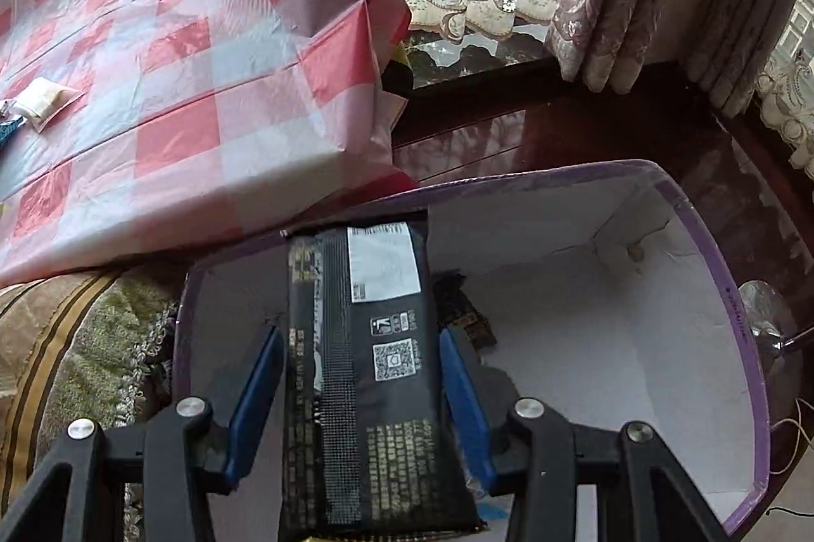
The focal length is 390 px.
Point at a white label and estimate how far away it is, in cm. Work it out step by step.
Position in the image: (382, 258)
Edges: (349, 265), (415, 259)
Size in the image = sqrt((415 - 349)^2 + (265 - 259)^2) = 66 px
Physical size ≈ 2.1 cm
Distance from the camera = focal length * physical size / size in the image = 390 * 2.1 / 66 = 12.4 cm
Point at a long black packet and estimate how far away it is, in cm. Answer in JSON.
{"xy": [372, 470], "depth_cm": 9.0}
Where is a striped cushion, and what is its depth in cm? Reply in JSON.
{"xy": [87, 338], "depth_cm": 14.1}
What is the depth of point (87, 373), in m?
0.128
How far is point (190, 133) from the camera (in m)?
0.207
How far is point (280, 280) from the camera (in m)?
0.247
